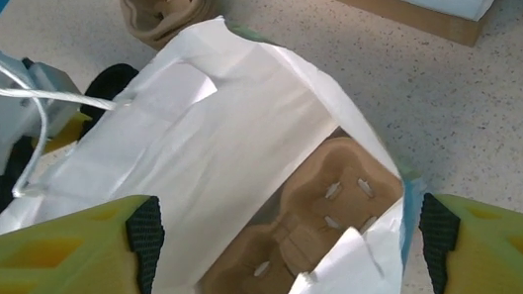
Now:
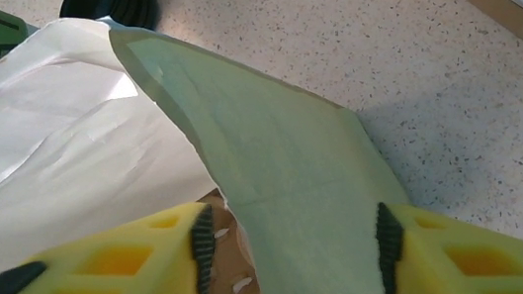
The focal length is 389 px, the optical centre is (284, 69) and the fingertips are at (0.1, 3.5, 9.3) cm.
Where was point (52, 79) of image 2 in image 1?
[169, 81]
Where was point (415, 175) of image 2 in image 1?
[411, 162]
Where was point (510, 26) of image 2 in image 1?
[442, 33]
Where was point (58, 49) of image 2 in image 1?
[179, 53]
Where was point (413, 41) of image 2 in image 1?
[378, 63]
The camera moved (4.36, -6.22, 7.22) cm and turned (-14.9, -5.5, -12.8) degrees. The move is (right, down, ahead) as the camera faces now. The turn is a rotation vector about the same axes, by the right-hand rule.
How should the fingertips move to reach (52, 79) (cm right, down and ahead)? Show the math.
In image 1: (169, 81)
Lens distortion: small
With the camera's turn undone = (169, 81) rotated by (14.9, 5.5, 12.8) degrees = (217, -42)
Shift in x = 217 - 52 = 165 px
Pixels from centre = 217 - 284 = -67 px
Depth = (focal length × move right - pixels from centre × move ahead) / shift = (389 × 4.36 - (-67) × 7.22) / 165 = (1696.04 - (-483.74)) / 165 = 2179.78 / 165 = 13.2 cm
Right of the camera = (x - centre x) × depth / focal length = (52 - 284) × 13.2 / 389 = -7.9 cm
Down from the camera = (y - centre y) × depth / focal length = (79 - 69) × 13.2 / 389 = 0.3 cm
Offset = (right, down, depth) - fingertips = (-7.9, 0.3, 13.2) - (0.1, 3.5, 9.3) = (-8.0, -3.2, 3.9) cm
Between the fingers? no
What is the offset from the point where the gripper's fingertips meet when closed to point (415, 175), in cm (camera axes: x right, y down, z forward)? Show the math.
In image 1: (411, 162)
Lens distortion: small
With the camera's turn undone = (411, 162) rotated by (14.9, 5.5, 12.8) degrees = (435, 91)
Shift in y = 91 - 175 = -84 px
Pixels from centre = 91 - 69 = 22 px
Depth = (focal length × move down - pixels from centre × move ahead) / shift = (389 × (-6.22) - 22 × 7.22) / (-84) = (-2419.58 - 158.84) / (-84) = -2578.42 / (-84) = 30.7 cm
Right of the camera ≈ 10.5 cm
Down from the camera ≈ 8.5 cm
Offset = (right, down, depth) - fingertips = (10.5, 8.5, 30.7) - (0.1, 3.5, 9.3) = (10.4, 5.0, 21.4) cm
Between the fingers? no
